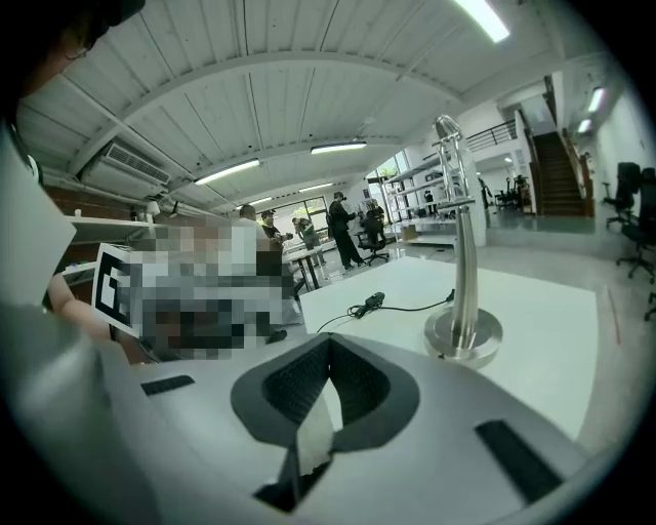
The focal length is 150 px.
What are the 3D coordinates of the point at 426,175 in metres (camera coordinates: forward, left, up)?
(2.732, -2.031, 1.758)

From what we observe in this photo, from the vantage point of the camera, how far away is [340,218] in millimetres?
3073

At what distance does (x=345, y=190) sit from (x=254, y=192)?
310.6 centimetres

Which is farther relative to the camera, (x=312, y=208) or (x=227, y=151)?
(x=312, y=208)

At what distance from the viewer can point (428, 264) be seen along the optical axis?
1.989 feet

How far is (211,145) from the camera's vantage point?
5.791ft

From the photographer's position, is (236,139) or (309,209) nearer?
(236,139)

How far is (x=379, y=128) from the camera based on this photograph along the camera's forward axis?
264.8 cm

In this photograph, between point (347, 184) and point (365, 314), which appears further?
point (347, 184)

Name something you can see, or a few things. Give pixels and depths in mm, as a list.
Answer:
- inline switch [369, 301]: 410 mm

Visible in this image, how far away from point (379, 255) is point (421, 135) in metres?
2.926

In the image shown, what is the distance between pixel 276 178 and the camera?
4068 mm

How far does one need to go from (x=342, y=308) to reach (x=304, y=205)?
16.988 ft

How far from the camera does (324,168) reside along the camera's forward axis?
430.4 cm

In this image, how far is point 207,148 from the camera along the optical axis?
1787 mm

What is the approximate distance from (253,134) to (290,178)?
2440mm

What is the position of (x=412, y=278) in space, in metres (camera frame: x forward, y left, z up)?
(0.540, -0.308, -0.072)

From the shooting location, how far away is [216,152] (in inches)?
78.55
